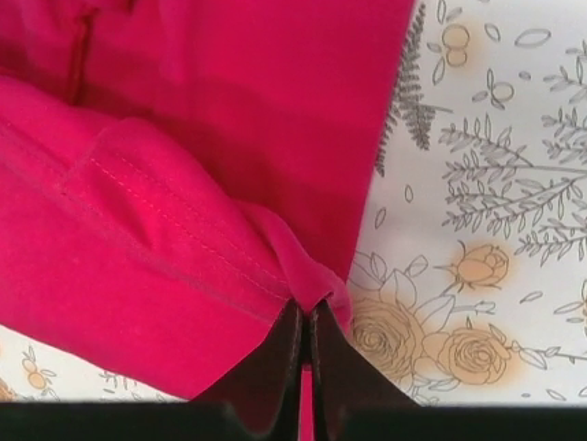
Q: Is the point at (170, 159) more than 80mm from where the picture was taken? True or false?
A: True.
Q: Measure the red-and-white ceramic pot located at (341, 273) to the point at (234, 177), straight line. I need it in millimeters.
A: I can't find the red-and-white ceramic pot in this picture.
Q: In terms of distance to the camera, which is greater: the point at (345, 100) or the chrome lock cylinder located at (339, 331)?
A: This photo doesn't show any chrome lock cylinder.
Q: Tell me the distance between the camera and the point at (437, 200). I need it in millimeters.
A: The depth is 201mm.
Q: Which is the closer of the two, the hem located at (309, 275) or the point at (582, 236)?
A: Going with the hem located at (309, 275).
